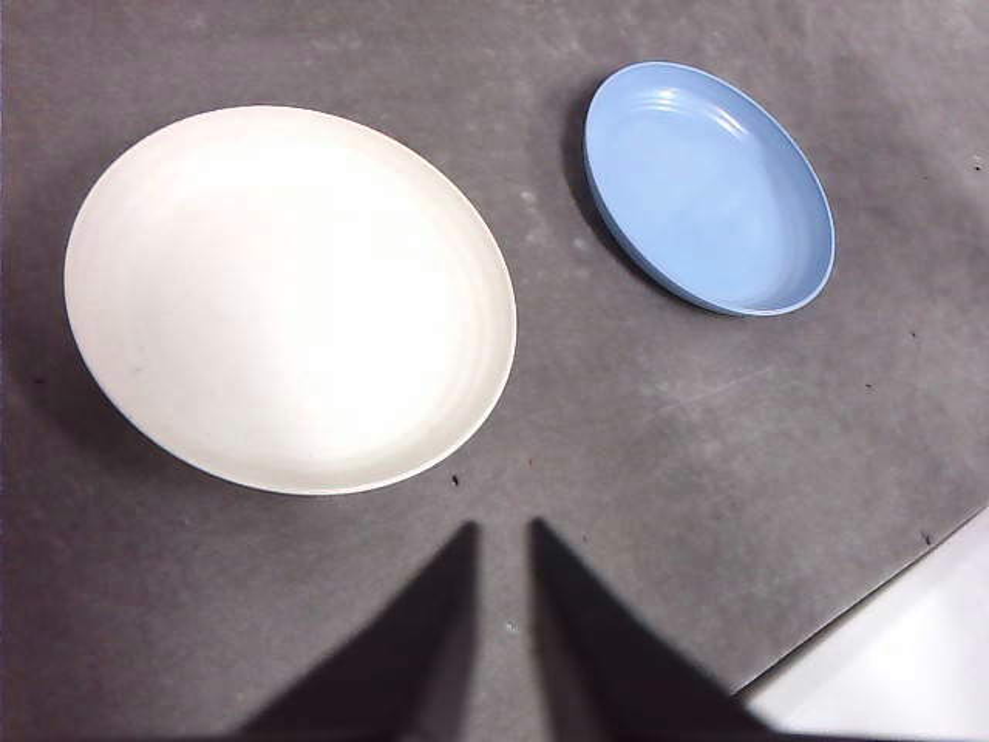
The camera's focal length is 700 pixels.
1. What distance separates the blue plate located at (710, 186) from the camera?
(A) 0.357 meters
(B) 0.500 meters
B
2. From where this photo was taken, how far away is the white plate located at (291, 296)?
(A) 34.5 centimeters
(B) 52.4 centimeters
A
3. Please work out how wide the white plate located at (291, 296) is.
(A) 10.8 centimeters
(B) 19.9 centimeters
B
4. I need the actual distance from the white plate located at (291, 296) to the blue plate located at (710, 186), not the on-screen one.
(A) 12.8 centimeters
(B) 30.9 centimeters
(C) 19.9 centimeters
B
